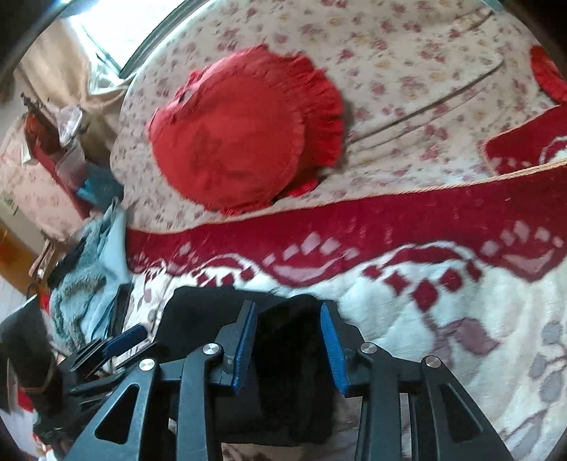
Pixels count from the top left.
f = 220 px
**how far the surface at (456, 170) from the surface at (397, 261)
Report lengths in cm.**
24.0

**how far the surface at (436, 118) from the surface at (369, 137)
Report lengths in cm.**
13.5

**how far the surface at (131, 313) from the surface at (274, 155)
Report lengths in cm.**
45.4

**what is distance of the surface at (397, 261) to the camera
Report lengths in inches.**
7.8

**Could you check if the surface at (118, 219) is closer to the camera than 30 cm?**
no

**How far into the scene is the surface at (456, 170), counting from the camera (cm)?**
26.5

